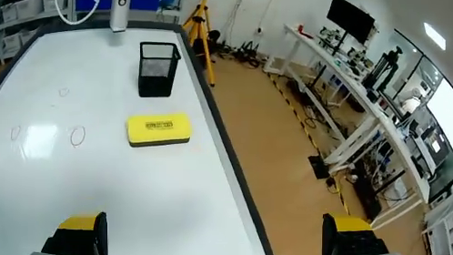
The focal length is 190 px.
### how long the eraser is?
around 11 cm

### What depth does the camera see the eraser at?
Close to 31 cm.

